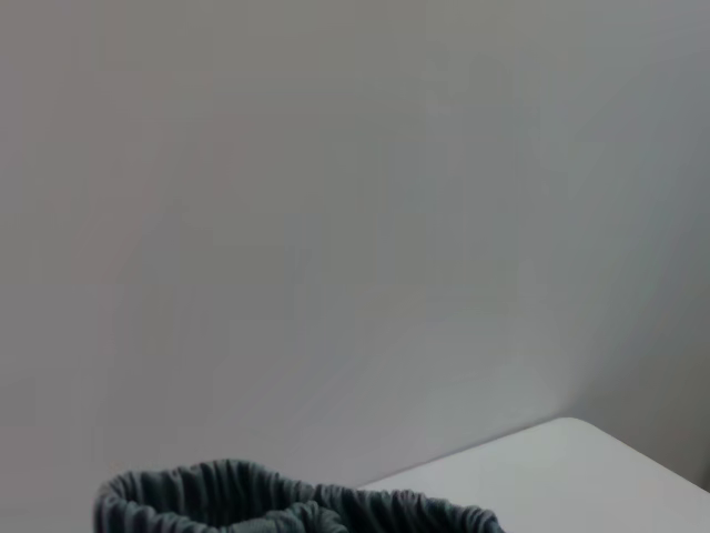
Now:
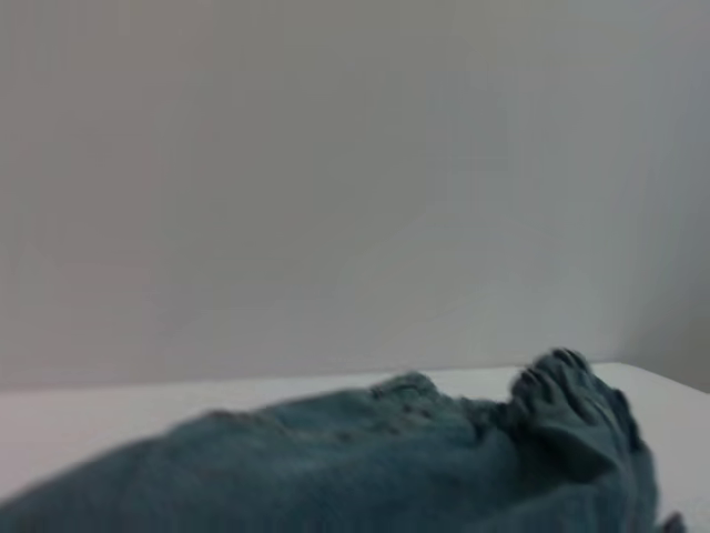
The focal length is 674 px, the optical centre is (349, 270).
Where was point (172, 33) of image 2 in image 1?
[106, 279]
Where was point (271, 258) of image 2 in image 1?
[220, 441]
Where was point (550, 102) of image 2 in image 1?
[505, 226]
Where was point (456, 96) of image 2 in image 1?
[409, 247]
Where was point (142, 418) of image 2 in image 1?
out of view
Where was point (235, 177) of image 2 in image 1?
[181, 384]
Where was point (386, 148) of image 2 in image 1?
[337, 313]
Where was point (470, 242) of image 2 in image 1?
[423, 367]
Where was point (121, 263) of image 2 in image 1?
[66, 493]
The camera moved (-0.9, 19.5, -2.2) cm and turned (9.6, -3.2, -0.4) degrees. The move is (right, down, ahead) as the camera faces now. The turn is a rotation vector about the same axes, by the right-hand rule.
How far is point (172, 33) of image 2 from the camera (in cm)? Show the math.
In image 1: (106, 279)
Lens distortion: small
With the camera's turn undone = (106, 279) rotated by (-9.6, 3.2, 0.4) degrees = (144, 390)
Shift in y = 390 - 33 = 357 px
Pixels from centre = 390 - 270 = 120 px
Depth = (focal length · move down - pixels from centre · move ahead) / shift = (674 · 19.5 - 120 · (-2.2)) / 357 = (13143 - (-264)) / 357 = 13407 / 357 = 37.6 cm
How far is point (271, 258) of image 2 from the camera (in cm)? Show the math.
In image 1: (220, 441)
Lens distortion: small
With the camera's turn undone = (220, 441) rotated by (-9.6, 3.2, 0.4) degrees = (251, 565)
Shift in y = 565 - 258 = 307 px
Pixels from centre = 565 - 270 = 295 px
Depth = (focal length · move down - pixels from centre · move ahead) / shift = (674 · 19.5 - 295 · (-2.2)) / 307 = (13143 - (-649)) / 307 = 13792 / 307 = 44.9 cm
